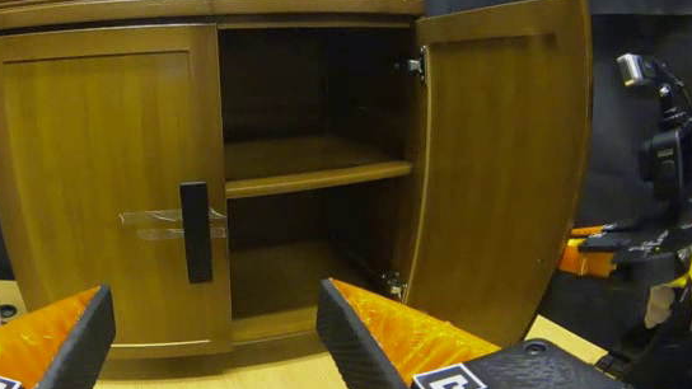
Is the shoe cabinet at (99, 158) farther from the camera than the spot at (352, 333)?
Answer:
Yes.
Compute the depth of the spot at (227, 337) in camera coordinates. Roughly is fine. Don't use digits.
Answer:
Fifty-four centimetres.
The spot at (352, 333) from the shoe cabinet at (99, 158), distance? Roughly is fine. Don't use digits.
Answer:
Thirty-six centimetres.
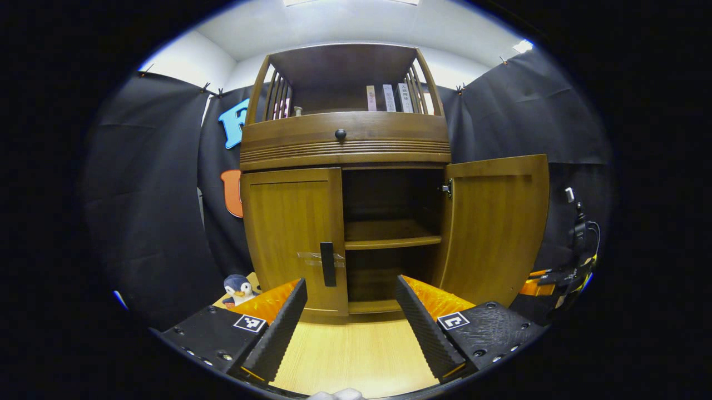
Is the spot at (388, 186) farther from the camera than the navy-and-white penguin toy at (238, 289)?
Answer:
Yes.
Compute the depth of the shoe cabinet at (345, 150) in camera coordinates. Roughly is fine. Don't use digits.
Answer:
Thirty-nine centimetres.
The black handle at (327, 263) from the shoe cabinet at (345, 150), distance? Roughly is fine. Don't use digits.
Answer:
Thirty centimetres.
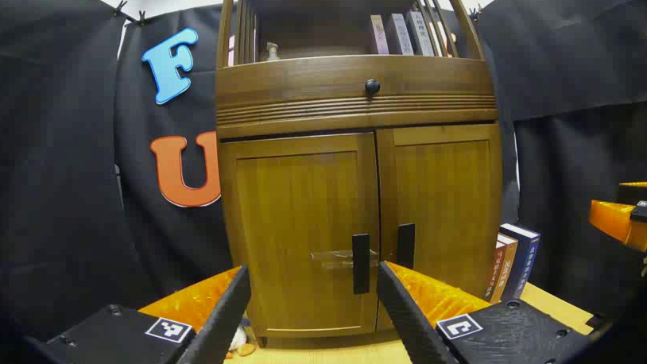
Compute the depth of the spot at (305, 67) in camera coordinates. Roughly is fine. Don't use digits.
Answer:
Forty centimetres.
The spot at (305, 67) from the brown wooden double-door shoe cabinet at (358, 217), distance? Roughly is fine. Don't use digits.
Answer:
Thirty-one centimetres.
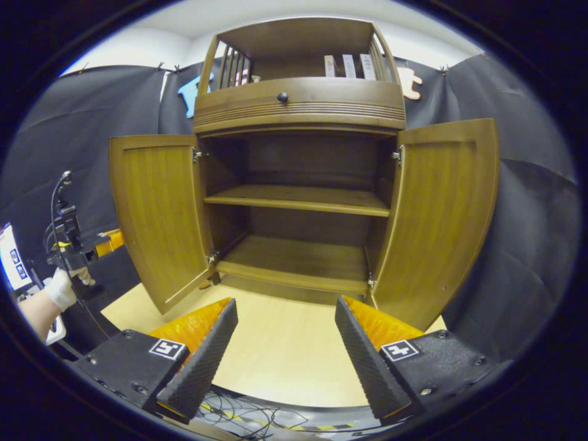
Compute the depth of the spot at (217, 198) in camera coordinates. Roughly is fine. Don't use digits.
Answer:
Fifty-three centimetres.
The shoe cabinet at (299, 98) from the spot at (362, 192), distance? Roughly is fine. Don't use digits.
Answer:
Forty-two centimetres.
